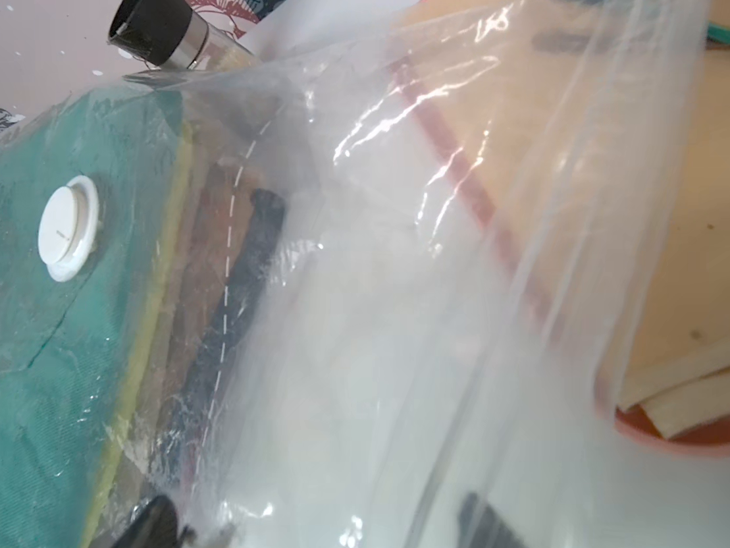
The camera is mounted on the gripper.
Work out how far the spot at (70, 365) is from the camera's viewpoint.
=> ~20.5 centimeters.
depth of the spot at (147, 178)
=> ~22.4 centimeters.
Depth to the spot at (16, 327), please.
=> ~23.2 centimeters.
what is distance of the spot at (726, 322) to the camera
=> ~15.5 centimeters.
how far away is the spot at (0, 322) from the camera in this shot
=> ~24.1 centimeters.
